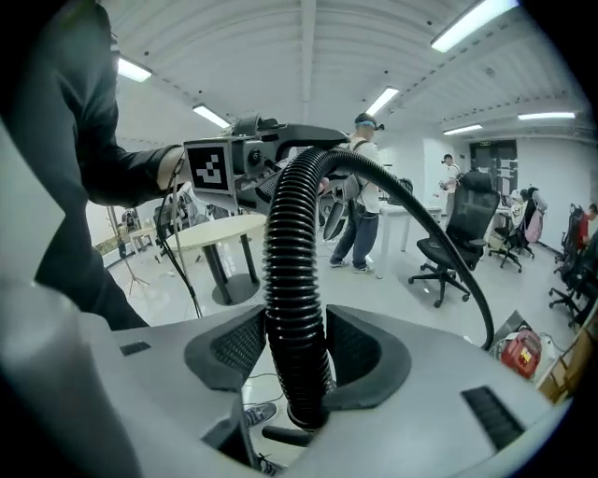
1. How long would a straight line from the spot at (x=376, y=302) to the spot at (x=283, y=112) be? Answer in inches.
Around 158.4 inches.
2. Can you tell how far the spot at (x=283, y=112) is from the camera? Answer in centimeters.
Around 271.5 centimeters.
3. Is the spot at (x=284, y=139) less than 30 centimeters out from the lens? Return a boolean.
True
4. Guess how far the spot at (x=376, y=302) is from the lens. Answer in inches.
Around 44.7 inches.
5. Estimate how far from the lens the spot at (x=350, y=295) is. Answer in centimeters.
Around 128.7 centimeters.
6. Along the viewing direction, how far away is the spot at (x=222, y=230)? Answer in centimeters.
Around 110.9 centimeters.
